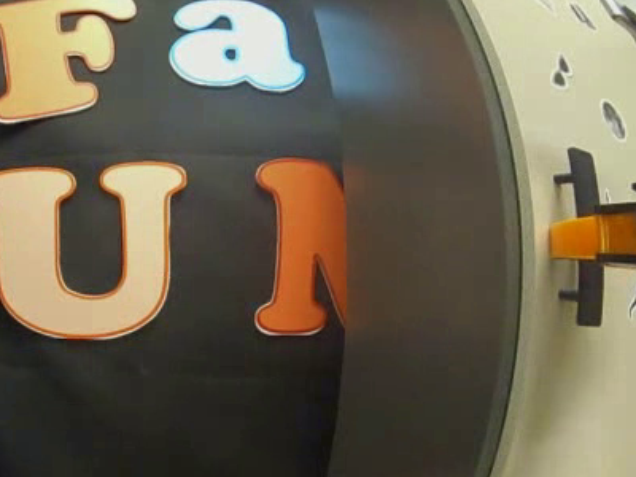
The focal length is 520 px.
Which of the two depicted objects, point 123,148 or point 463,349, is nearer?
point 463,349

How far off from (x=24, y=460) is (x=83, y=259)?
415 millimetres

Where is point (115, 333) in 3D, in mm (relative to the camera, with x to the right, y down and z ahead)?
(-316, 167, 747)

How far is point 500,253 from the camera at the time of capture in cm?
41.0

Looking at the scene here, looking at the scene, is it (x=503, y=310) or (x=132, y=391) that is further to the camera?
(x=132, y=391)

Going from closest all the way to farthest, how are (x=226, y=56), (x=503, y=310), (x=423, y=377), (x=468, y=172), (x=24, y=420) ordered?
(x=503, y=310) < (x=468, y=172) < (x=423, y=377) < (x=24, y=420) < (x=226, y=56)

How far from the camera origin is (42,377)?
2.327ft

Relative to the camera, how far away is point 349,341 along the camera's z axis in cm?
70.4

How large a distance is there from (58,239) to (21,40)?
42.8 cm

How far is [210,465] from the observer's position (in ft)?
2.55

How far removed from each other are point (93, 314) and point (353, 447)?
0.46m

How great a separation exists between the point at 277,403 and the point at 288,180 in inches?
16.23

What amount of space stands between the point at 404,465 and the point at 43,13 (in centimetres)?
96.6

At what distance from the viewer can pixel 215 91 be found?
859 mm

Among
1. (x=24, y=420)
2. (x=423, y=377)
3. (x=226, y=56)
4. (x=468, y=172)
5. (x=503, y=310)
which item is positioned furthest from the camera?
(x=226, y=56)

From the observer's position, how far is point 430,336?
505 mm

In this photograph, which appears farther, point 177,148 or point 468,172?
point 177,148

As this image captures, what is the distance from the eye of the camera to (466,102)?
43.7 cm

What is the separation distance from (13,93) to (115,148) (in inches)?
8.35

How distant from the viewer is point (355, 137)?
0.68 meters

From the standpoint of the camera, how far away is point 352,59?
658 millimetres

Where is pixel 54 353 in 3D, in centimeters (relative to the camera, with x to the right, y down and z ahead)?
(-41.1, 20.4, 71.3)

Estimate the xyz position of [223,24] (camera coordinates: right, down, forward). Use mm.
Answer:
(-126, -460, 897)
